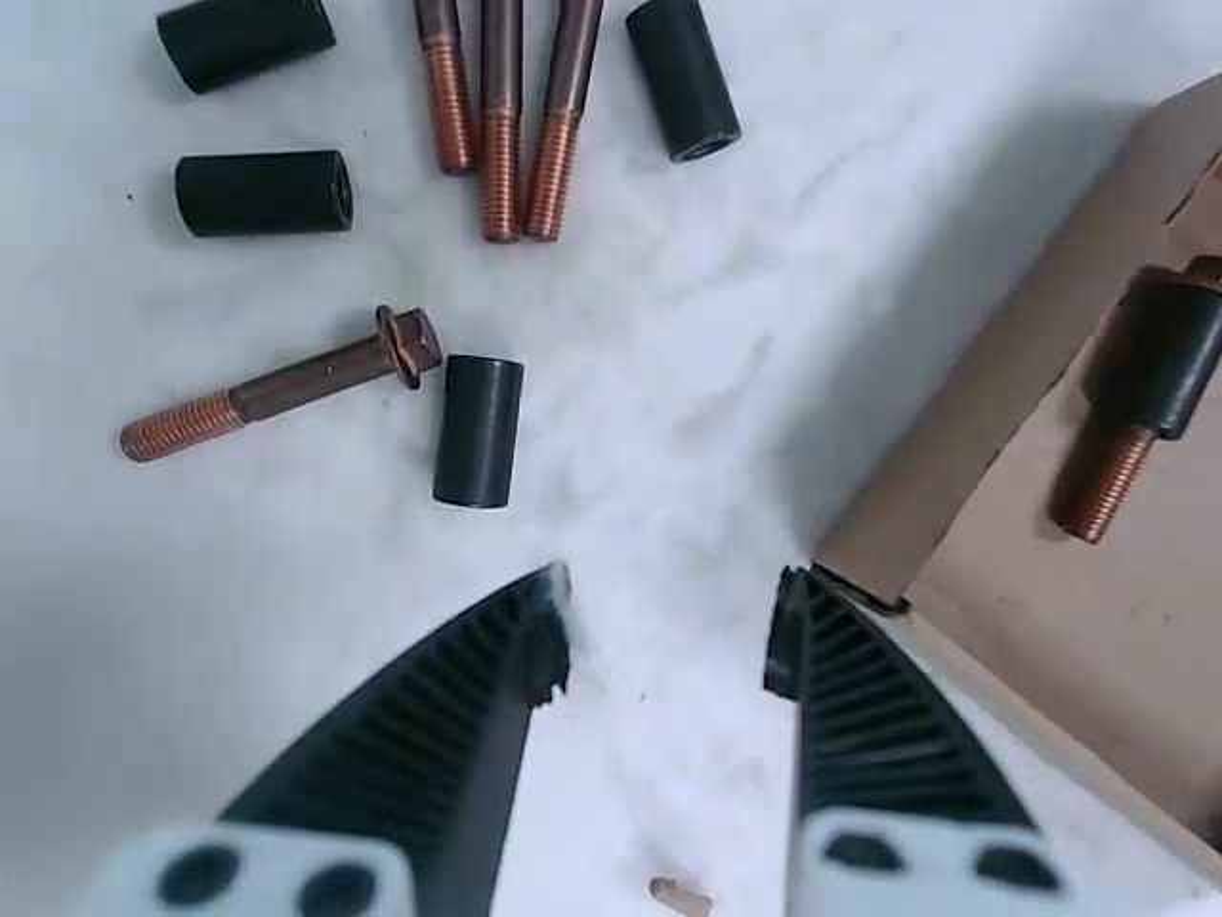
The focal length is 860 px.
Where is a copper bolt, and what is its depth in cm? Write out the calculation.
Location: (405, 348)
Opposite edges: (139, 418), (435, 337)
Span in pixels = √((435 − 139)² + (418 − 337)²) = 307 px
Real span ≈ 7.3 cm
Distance = focal length × real span / span in pixels = 860 × 7.3 / 307 = 20.4 cm
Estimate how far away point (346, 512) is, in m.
0.217
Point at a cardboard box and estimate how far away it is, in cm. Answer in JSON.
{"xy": [1089, 644], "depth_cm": 23.6}
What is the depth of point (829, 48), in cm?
22.1
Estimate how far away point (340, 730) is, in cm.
9.5
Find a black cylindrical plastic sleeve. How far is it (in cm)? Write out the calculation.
Location: (669, 29)
Opposite edges: (648, 88), (719, 65)
Span in pixels = √((719 − 648)² + (88 − 65)²) = 75 px
Real span ≈ 1.8 cm
Distance = focal length × real span / span in pixels = 860 × 1.8 / 75 = 20.6 cm
